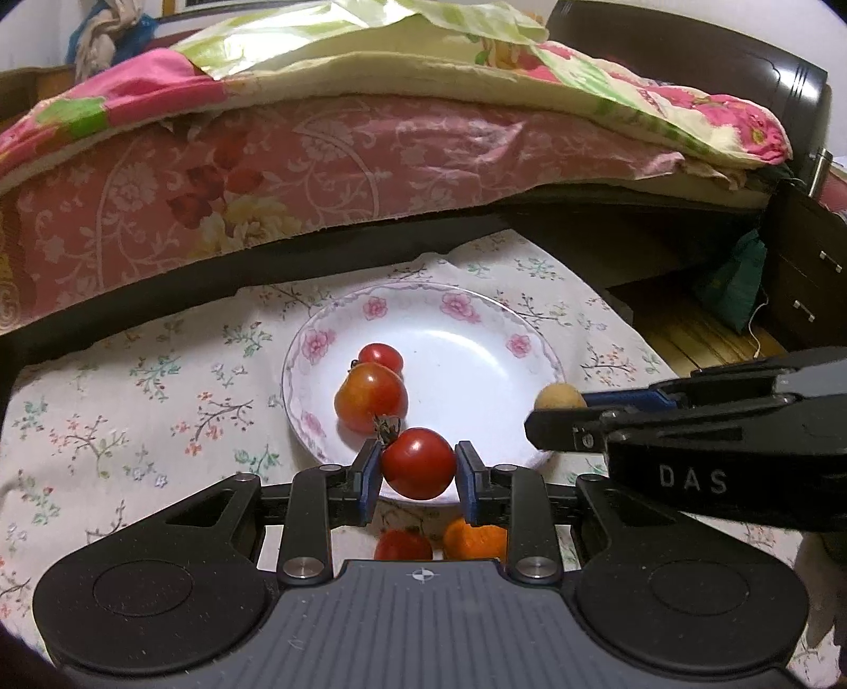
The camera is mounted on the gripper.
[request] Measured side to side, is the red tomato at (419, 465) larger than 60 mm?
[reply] No
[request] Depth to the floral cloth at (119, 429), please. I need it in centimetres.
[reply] 21.7 cm
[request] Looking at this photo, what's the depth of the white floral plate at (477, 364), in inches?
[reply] 11.6 in
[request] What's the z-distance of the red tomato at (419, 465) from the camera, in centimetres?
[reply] 13.5 cm
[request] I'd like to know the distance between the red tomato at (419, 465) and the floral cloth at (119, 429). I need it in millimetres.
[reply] 230 mm
